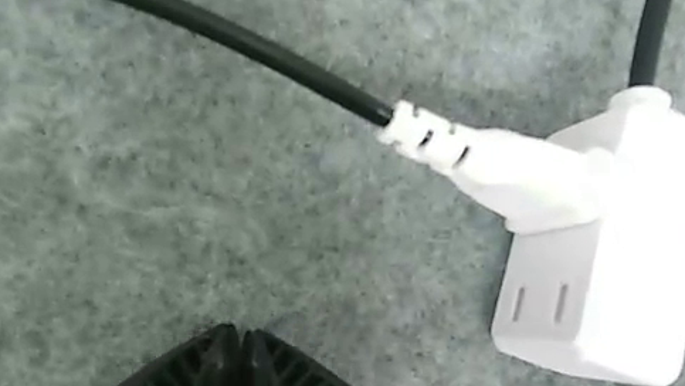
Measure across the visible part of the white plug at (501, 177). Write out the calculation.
Real span: about 3.7 cm
Edges: (394, 149), (602, 205)
Span in the image = sqrt((602 - 394)^2 + (205 - 149)^2) = 215 px
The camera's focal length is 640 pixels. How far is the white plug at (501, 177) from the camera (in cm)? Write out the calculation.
Distance = focal length * real span / span in the image = 640 * 3.7 / 215 = 11.0 cm
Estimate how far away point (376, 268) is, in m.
0.13
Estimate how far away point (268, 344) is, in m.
0.12
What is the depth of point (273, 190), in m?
0.13
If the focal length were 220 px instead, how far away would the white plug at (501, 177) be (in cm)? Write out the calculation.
Distance = focal length * real span / span in the image = 220 * 3.7 / 215 = 3.8 cm
